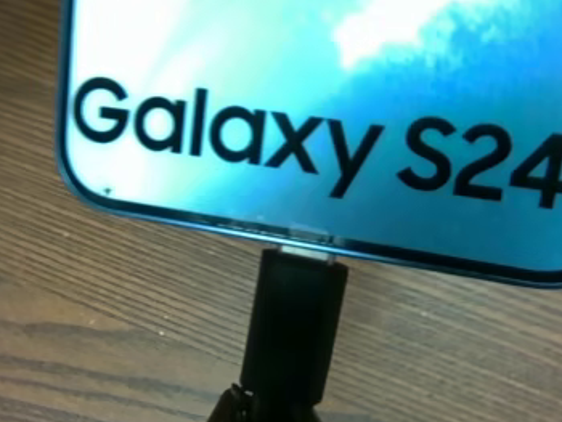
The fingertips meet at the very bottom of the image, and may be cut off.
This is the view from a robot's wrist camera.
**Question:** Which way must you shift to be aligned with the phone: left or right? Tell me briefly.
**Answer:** I'm going with right.

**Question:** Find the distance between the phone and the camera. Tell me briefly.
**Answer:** Around 66 millimeters.

